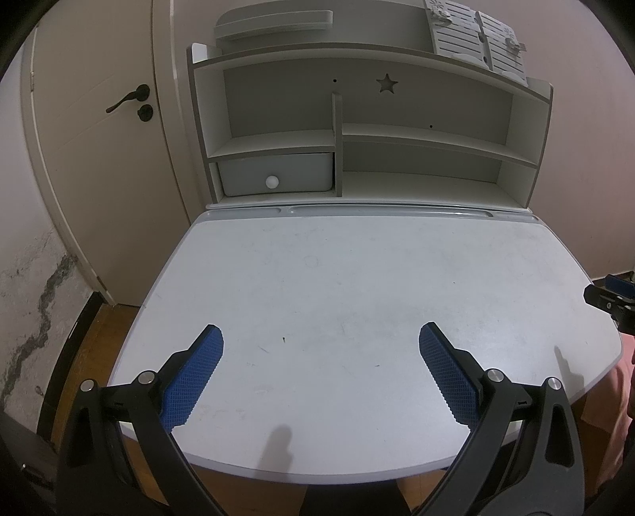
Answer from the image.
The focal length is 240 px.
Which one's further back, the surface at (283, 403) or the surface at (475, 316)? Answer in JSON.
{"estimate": "surface at (475, 316)"}
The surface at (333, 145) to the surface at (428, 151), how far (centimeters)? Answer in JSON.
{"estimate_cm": 27.9}
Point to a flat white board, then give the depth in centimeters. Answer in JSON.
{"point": [357, 284], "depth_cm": 28.8}
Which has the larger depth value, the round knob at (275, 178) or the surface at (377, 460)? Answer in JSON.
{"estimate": "round knob at (275, 178)"}
